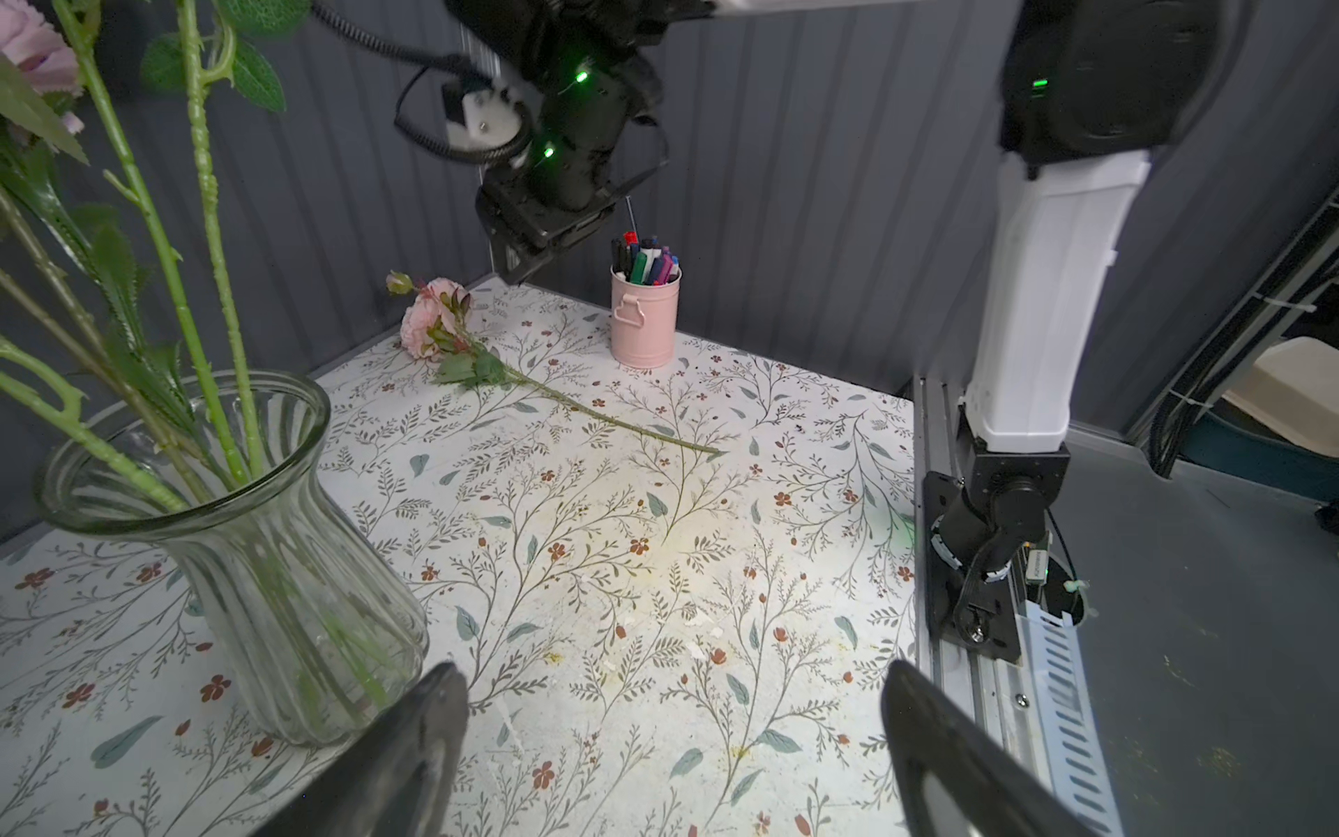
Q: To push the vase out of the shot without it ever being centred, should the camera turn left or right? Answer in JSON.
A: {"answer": "right"}
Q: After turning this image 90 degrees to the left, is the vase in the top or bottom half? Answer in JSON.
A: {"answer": "bottom"}
